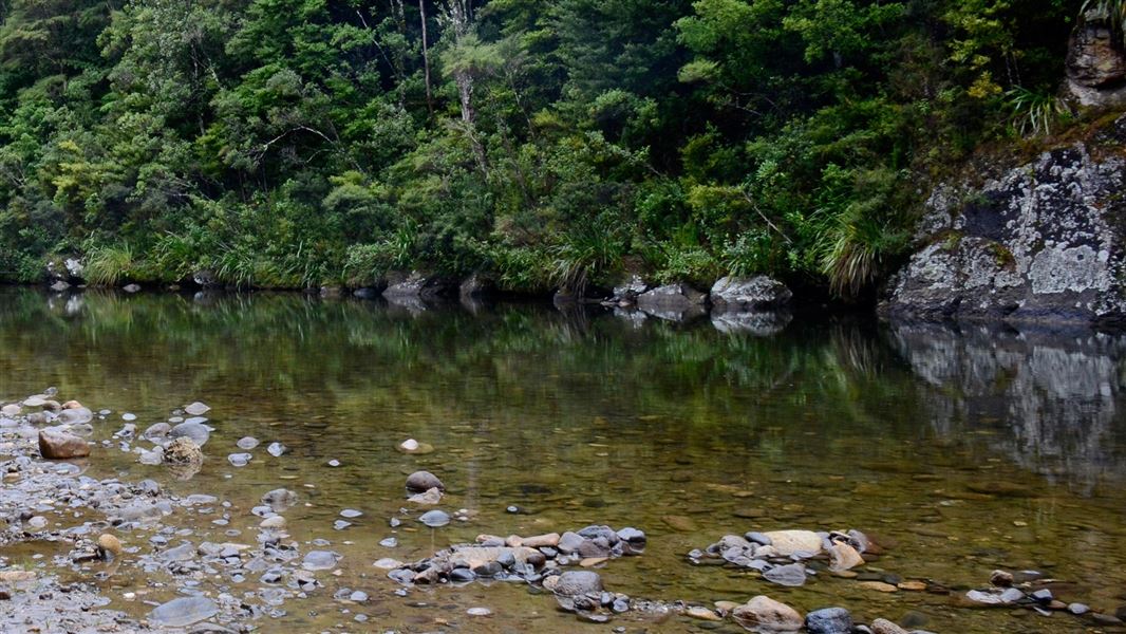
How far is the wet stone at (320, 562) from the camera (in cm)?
489.8
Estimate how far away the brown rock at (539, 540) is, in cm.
513.7
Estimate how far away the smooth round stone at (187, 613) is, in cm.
417.2
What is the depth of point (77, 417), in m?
8.789
